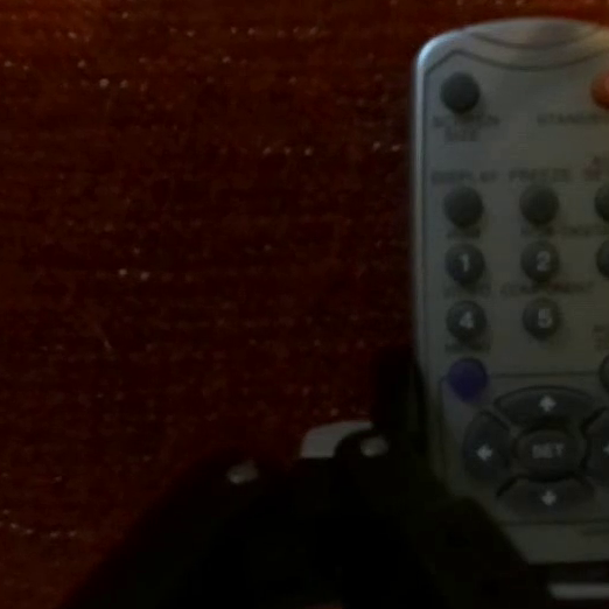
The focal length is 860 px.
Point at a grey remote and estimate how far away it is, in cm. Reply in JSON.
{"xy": [537, 245], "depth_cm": 16.0}
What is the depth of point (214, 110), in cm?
17.6
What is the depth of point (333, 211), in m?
0.17
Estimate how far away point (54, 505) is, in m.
0.19
